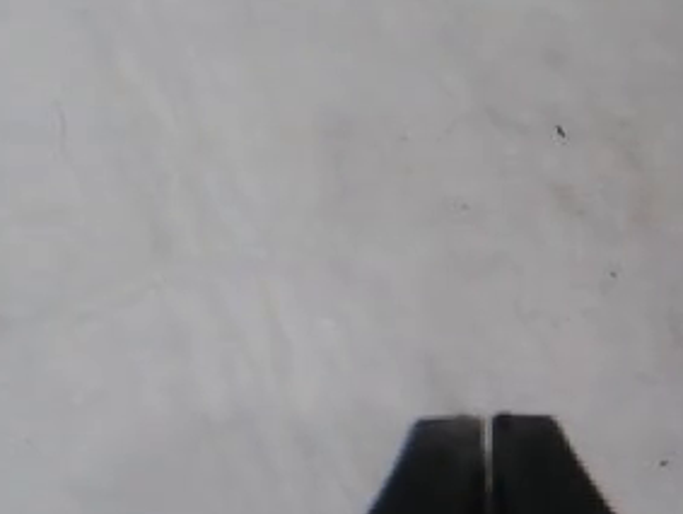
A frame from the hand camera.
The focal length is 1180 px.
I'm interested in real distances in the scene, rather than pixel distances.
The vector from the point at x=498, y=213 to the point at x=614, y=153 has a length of 0.044 metres.
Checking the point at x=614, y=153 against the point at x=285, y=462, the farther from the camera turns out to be the point at x=614, y=153.
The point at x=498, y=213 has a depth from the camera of 0.338 metres.
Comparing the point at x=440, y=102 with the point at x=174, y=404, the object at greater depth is the point at x=440, y=102.
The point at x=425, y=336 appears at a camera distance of 0.315 metres.
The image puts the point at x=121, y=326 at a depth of 0.317 metres.
